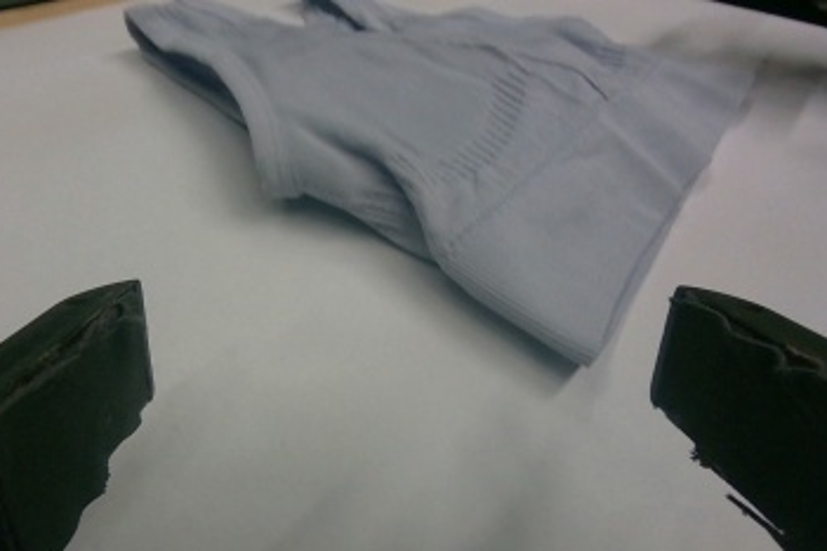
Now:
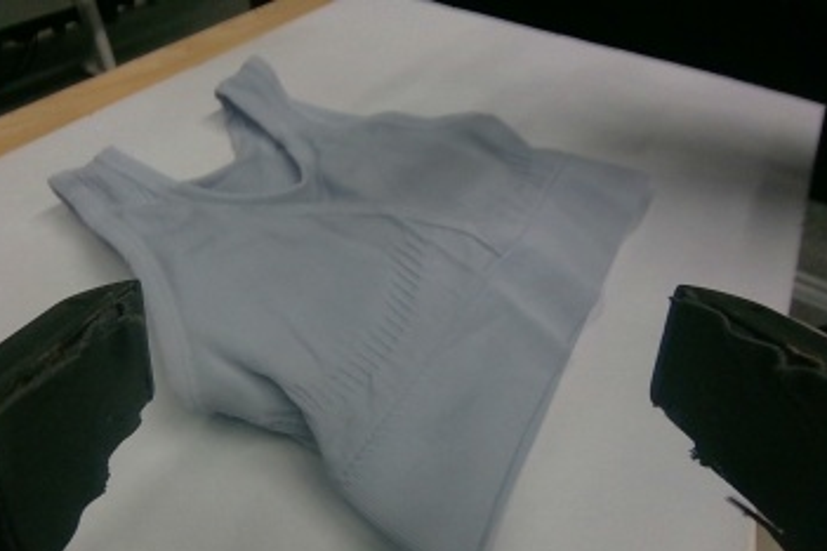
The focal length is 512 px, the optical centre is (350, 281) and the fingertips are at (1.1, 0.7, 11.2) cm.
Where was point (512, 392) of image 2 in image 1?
[625, 219]
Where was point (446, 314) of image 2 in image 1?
[554, 135]
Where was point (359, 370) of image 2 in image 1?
[462, 167]
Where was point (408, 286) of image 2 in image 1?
[511, 109]
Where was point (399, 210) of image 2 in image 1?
[501, 44]
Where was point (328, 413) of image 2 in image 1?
[432, 189]
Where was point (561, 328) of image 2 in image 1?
[674, 177]
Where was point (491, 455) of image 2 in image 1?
[606, 267]
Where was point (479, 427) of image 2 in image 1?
[593, 239]
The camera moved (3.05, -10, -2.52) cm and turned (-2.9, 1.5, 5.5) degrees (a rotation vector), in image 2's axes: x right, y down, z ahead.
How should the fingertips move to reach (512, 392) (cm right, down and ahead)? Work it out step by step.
Match in image 1: (625, 219)
Lens distortion: small
Without the rotation = (625, 219) rotated by (2.9, -1.5, -5.5) degrees = (602, 168)
Parallax in y = 168 - 392 = -224 px
Pixels from centre = 168 - 281 = -113 px
Depth = (focal length · move down - pixels from centre · move ahead) / parallax = (512 · (-10) - (-113) · (-2.52)) / (-224) = (-5120 - 284.76) / (-224) = -5404.76 / (-224) = 24.1 cm
Right of the camera = (x - centre x) · depth / focal length = (512 - 350) · 24.1 / 512 = 7.6 cm
Down from the camera = (y - centre y) · depth / focal length = (392 - 281) · 24.1 / 512 = 5.2 cm
From the fingertips = (right, down, depth) - fingertips = (7.6, 5.2, 24.1) - (1.1, 0.7, 11.2) = (6.5, 4.5, 12.9) cm
Is that point where the fingertips would close? no
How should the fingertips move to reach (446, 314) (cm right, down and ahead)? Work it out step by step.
Match in image 1: (554, 135)
Lens distortion: small
Without the rotation = (554, 135) rotated by (2.9, -1.5, -5.5) degrees = (526, 90)
Parallax in y = 90 - 314 = -224 px
Pixels from centre = 90 - 281 = -191 px
Depth = (focal length · move down - pixels from centre · move ahead) / parallax = (512 · (-10) - (-191) · (-2.52)) / (-224) = (-5120 - 481.32) / (-224) = -5601.32 / (-224) = 25.0 cm
Right of the camera = (x - centre x) · depth / focal length = (446 - 350) · 25.0 / 512 = 4.7 cm
Down from the camera = (y - centre y) · depth / focal length = (314 - 281) · 25.0 / 512 = 1.6 cm
From the fingertips = (right, down, depth) - fingertips = (4.7, 1.6, 25.0) - (1.1, 0.7, 11.2) = (3.6, 0.9, 13.8) cm
Is that point where the fingertips would close? no
